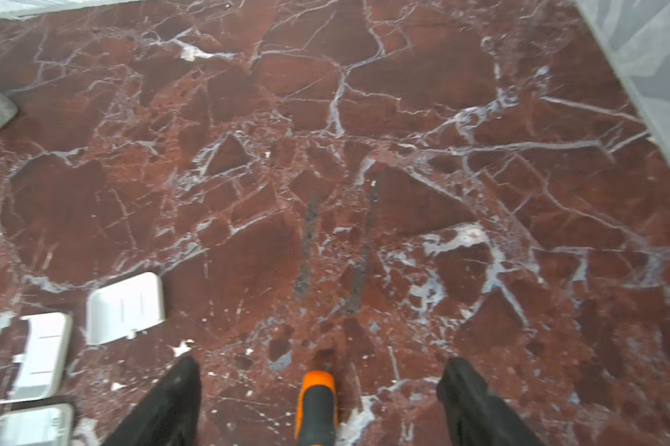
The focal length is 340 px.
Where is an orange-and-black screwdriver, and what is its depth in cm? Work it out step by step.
Pixel: (316, 411)
Edges: (295, 422), (336, 424)
Apparent size = sqrt((336 - 295)^2 + (424 - 422)^2) = 41 px
True size: about 2.6 cm
Depth = focal length * true size / apparent size = 340 * 2.6 / 41 = 21.6 cm
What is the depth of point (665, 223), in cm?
26.1
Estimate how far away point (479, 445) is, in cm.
7.3
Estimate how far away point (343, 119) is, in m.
0.329
